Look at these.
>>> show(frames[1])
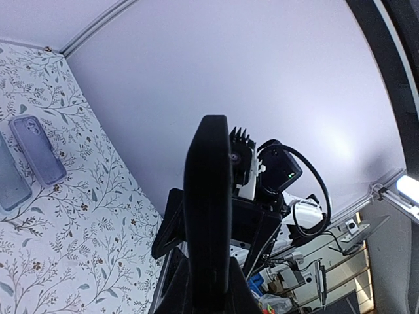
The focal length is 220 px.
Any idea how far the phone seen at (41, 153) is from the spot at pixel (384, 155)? about 1059 millimeters
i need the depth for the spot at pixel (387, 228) about 2856 millimeters
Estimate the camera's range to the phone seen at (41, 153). about 349 millimeters
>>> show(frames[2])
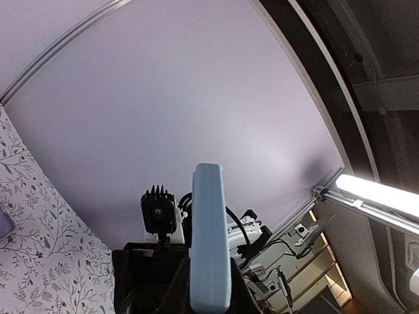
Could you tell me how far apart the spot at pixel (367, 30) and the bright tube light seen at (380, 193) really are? about 1958 millimeters
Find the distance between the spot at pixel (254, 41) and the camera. about 726 millimeters
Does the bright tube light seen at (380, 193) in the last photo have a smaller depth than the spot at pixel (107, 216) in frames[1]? nope
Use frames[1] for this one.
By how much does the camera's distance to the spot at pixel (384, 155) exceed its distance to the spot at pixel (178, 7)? about 93 millimeters
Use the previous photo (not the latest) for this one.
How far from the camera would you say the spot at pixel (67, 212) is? about 356 millimeters
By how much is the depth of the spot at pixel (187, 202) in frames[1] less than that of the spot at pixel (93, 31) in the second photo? 535 millimeters
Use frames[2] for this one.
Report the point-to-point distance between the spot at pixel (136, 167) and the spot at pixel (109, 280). about 354 millimeters
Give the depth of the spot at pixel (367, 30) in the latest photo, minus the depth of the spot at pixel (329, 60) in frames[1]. 940 millimeters
